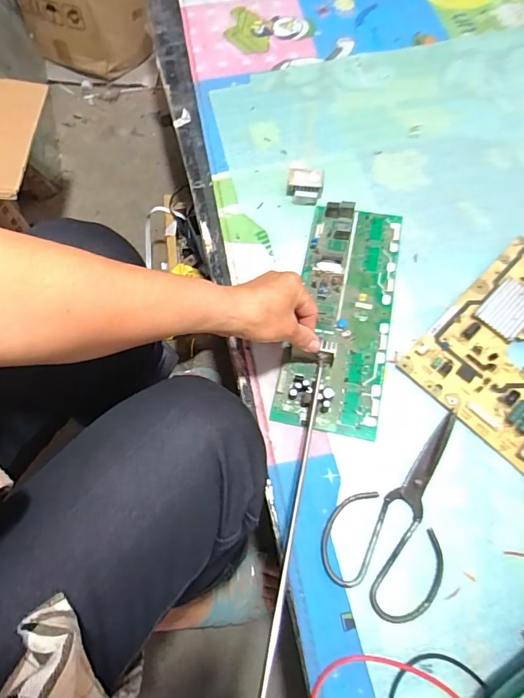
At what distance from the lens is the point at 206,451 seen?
11.96 inches

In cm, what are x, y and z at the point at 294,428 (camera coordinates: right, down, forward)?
(3.4, 8.4, 44.0)

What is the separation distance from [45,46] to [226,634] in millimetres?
1379

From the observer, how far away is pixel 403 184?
57.1 centimetres

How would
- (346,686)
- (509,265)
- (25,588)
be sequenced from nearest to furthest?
1. (25,588)
2. (346,686)
3. (509,265)

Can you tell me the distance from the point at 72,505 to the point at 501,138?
696 millimetres

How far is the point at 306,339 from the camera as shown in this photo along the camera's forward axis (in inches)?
16.65

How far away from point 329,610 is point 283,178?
0.514 metres

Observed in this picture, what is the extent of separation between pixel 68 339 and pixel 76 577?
0.154 m

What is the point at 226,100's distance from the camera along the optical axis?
650mm

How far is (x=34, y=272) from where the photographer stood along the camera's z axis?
0.268 metres

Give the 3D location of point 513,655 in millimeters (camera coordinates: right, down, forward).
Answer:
(214, 261, 355)

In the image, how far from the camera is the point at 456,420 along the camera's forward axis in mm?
430

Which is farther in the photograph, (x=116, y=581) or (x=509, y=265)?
(x=509, y=265)

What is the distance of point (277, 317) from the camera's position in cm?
37.8

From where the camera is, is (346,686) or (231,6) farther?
(231,6)

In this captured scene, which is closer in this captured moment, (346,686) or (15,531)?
(15,531)

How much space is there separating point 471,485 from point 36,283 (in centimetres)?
41.8

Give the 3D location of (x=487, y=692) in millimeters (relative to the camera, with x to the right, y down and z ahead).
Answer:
(187, 284, 345)

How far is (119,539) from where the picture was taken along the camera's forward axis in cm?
27.5

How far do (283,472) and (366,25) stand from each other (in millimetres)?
764

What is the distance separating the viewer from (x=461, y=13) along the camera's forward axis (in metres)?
0.722

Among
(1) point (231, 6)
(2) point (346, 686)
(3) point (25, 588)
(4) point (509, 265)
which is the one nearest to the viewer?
(3) point (25, 588)
